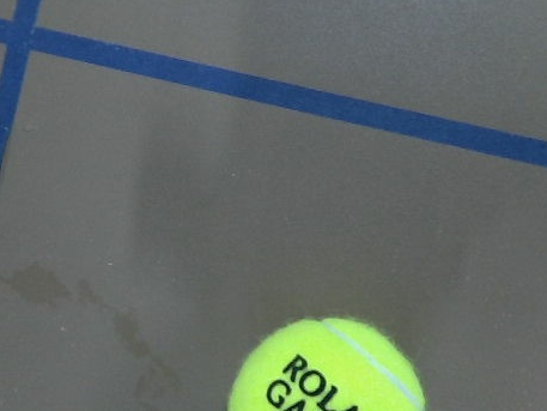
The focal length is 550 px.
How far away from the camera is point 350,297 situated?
22.9 cm

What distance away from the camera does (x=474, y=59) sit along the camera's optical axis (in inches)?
8.76

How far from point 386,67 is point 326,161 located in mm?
45

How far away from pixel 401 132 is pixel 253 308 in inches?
3.77

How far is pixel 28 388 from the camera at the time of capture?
0.241 meters

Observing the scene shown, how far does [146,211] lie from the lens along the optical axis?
0.770ft

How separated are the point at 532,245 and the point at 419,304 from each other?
0.052 meters

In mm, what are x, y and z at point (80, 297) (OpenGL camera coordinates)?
(-82, -39, -238)

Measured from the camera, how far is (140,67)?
9.19 inches

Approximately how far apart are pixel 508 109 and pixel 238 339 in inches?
5.75

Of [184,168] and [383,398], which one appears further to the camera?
[184,168]

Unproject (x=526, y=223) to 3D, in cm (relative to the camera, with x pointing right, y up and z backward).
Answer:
(10.3, -0.7, -22.3)

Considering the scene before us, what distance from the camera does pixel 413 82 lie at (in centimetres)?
22.5

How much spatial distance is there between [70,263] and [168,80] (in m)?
0.088

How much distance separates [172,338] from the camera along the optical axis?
235 mm

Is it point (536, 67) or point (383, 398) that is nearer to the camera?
point (383, 398)

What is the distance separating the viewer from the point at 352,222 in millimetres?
228

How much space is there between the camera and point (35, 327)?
240 millimetres

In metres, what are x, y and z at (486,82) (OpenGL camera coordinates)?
(0.087, 0.050, -0.223)

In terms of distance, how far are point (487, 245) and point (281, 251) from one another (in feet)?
0.277
